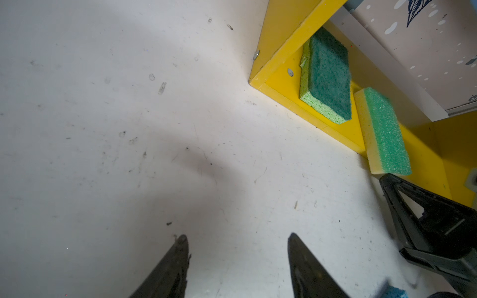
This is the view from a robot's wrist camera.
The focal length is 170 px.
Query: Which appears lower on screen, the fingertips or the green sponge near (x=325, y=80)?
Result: The fingertips
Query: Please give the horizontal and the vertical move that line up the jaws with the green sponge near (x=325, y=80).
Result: Right 10.1 cm / up 6.4 cm
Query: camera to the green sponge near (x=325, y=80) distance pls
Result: 19.2 cm
